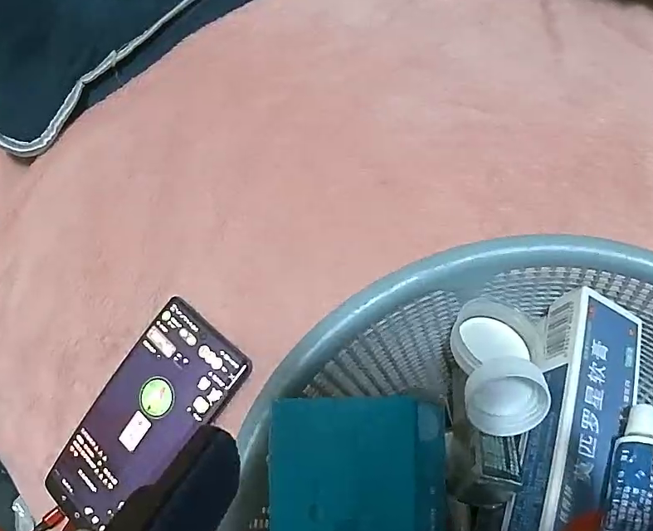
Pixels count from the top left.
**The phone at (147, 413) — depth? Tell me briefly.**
Depth: 27.3cm.

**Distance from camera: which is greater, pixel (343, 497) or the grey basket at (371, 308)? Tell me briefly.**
the grey basket at (371, 308)

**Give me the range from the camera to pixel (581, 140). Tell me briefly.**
Around 29.6cm.

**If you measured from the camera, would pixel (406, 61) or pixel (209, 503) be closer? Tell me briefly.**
It's pixel (209, 503).

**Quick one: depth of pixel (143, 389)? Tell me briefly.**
About 27.9cm from the camera.

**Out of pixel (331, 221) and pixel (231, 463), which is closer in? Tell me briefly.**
Pixel (231, 463), I think.

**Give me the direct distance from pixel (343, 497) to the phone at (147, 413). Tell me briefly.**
I'd say 16.4cm.

